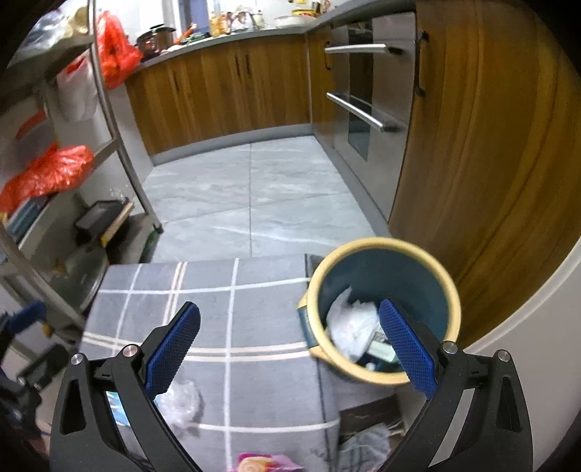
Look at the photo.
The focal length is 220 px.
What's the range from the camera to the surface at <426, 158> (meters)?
Maybe 0.387 meters.
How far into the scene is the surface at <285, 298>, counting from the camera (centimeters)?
Its depth is about 36.2 centimeters.
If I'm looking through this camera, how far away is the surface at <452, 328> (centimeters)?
Its depth is about 25.7 centimeters.
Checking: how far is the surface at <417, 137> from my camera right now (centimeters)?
That's 39.8 centimeters.
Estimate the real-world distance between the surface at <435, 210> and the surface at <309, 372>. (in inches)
Roughly 15.4 inches.
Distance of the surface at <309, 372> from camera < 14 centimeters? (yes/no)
no
